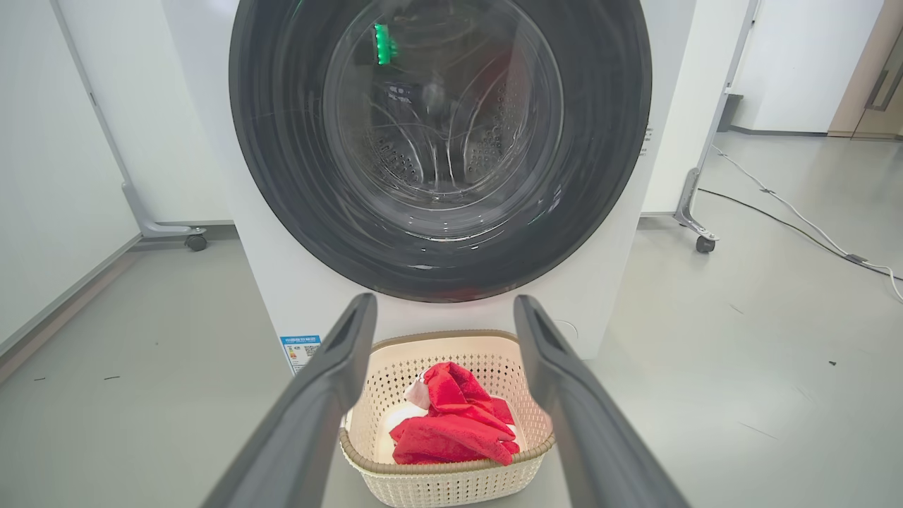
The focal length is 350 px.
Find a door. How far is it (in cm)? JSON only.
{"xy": [437, 142], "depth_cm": 47.1}
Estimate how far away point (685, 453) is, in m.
0.520
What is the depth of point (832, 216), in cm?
132.1
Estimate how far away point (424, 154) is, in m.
0.478
